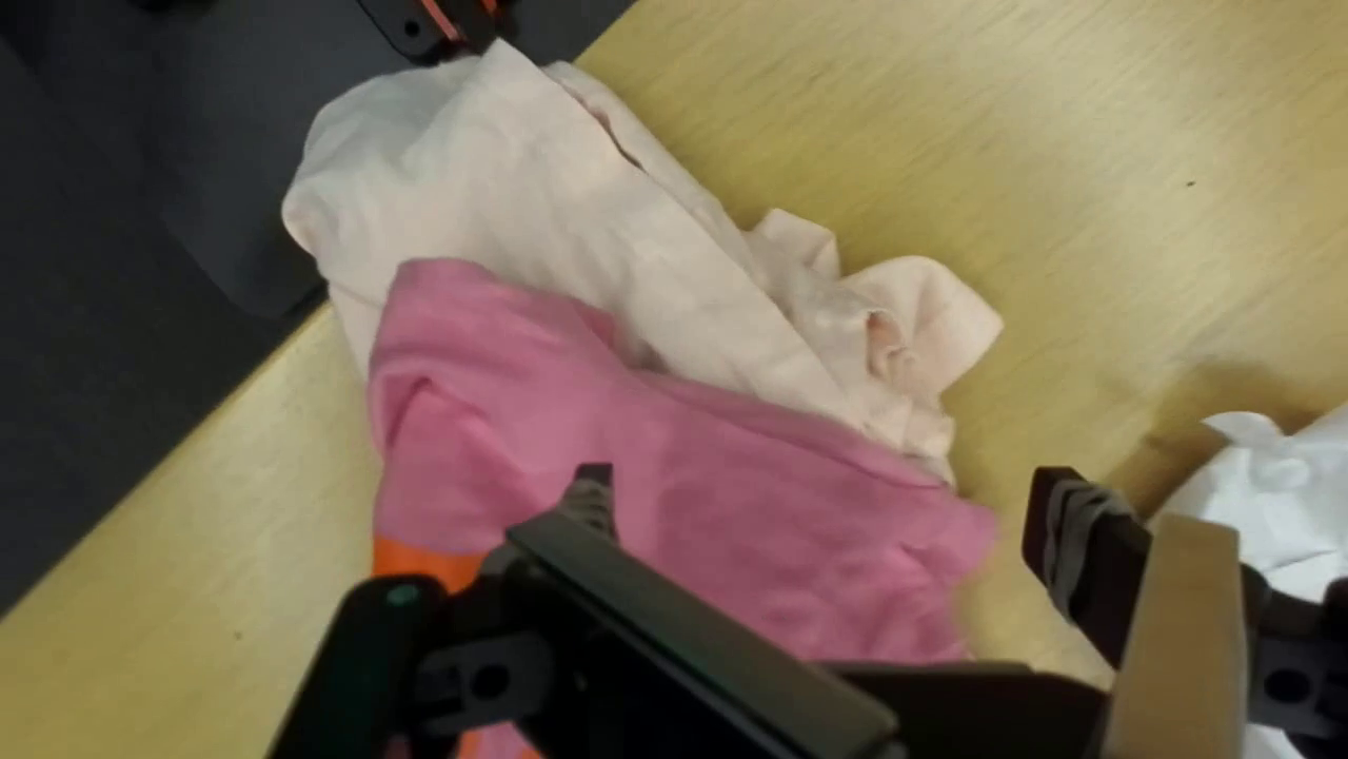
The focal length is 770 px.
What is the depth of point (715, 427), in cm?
18.8
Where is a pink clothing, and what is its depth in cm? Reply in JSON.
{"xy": [779, 512], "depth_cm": 19.2}
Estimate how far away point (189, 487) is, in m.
0.261
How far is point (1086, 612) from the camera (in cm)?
13.9
